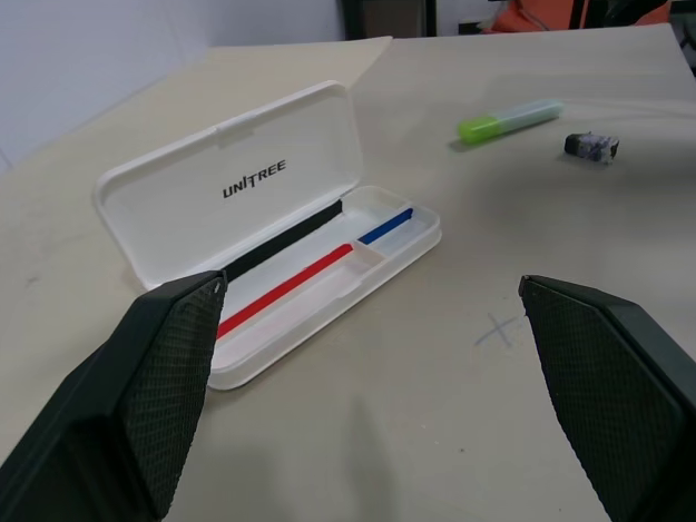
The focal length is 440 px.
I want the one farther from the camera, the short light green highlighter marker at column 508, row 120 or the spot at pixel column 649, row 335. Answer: the short light green highlighter marker at column 508, row 120
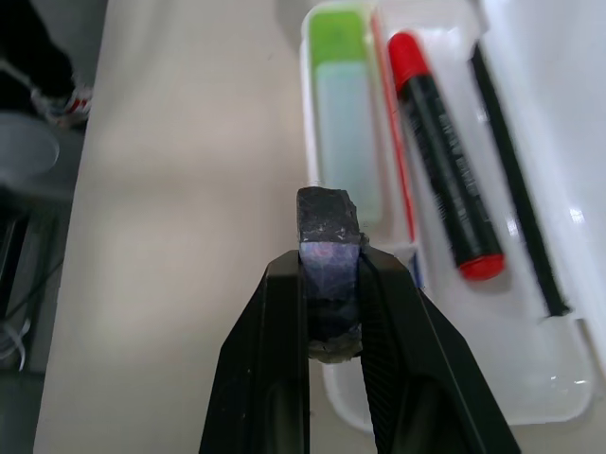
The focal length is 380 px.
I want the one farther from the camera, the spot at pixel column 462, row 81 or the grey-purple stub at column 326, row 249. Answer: the spot at pixel column 462, row 81
